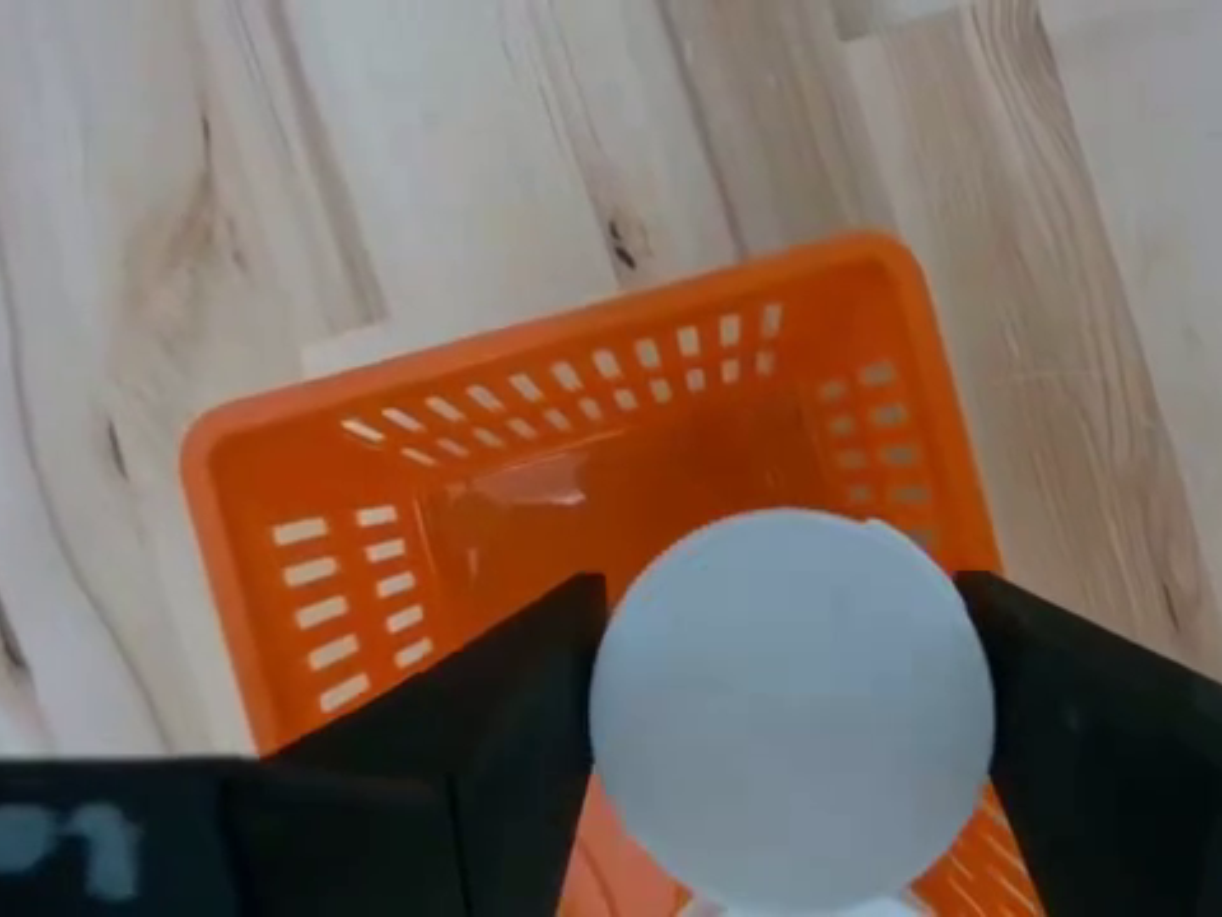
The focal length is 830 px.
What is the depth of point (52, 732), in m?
0.177
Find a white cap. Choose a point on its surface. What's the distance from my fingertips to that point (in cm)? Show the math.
Where the fingertips would meet: at (790, 611), depth ≈ 11.0 cm
White cap: at (790, 676), depth ≈ 7.8 cm
Forward = object depth - fingertip depth = 7.8 - 11.0 = -3.2 cm
Right of the fingertips ≈ -0.3 cm
Down from the fingertips ≈ 0.1 cm
Total distance = √(forward² + right² + down²) = √((-3.2)² + (-0.3)² + 0.1²) = 3.2 cm
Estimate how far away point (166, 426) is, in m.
0.176
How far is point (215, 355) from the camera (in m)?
0.176
